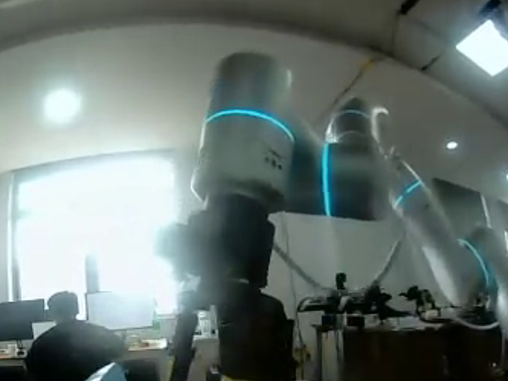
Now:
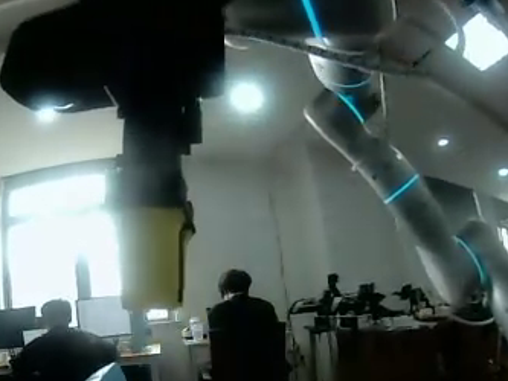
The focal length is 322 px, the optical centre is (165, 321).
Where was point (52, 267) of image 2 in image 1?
[61, 260]
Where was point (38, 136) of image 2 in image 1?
[48, 131]
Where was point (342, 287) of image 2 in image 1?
[349, 286]
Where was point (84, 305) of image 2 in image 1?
[93, 298]
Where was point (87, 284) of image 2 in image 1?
[96, 277]
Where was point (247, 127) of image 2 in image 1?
hidden
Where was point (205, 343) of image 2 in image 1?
[213, 339]
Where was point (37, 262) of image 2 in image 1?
[46, 255]
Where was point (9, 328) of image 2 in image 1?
[18, 320]
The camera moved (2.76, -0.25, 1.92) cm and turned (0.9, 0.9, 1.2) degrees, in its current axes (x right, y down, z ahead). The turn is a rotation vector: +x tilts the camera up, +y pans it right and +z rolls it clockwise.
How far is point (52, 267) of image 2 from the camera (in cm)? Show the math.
Same point in image 1: (61, 260)
Lens distortion: too large to triangulate
Depth by eye: about 285.1 cm
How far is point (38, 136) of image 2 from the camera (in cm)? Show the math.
Same point in image 1: (48, 131)
Lens distortion: too large to triangulate
Depth by eye: about 218.4 cm
